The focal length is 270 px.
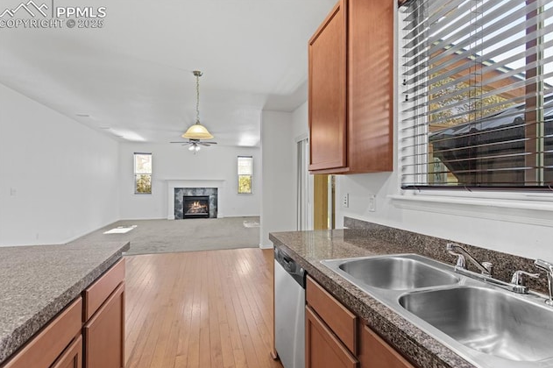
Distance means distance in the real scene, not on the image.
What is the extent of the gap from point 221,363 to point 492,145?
2212 mm

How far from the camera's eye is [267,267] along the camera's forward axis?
4.30 metres

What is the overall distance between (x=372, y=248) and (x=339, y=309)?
0.68 metres

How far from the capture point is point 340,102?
5.80 ft

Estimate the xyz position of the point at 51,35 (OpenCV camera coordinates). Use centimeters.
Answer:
(-220, -145, 268)

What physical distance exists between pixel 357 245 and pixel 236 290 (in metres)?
2.16

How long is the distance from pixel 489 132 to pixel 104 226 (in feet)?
30.3

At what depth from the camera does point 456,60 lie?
1427 mm

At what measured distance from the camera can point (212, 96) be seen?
461cm

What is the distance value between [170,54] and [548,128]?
3251 millimetres

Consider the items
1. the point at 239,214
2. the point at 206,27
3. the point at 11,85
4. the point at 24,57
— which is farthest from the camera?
the point at 239,214

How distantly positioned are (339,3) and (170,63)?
7.55ft

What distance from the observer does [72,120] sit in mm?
6140

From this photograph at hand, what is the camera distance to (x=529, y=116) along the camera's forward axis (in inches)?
45.4

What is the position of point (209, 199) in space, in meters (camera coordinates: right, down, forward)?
(-2.58, 0.58, 10.46)

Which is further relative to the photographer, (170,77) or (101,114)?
(101,114)

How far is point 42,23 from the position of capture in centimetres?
249

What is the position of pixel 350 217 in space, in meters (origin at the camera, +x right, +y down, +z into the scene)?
(0.63, 0.29, 2.32)

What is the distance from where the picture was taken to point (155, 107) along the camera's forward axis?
206 inches

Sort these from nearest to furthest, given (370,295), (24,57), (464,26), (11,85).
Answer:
(370,295) < (464,26) < (24,57) < (11,85)

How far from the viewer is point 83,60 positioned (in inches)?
126

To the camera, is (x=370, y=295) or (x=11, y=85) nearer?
(x=370, y=295)

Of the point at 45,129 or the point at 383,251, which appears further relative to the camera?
the point at 45,129
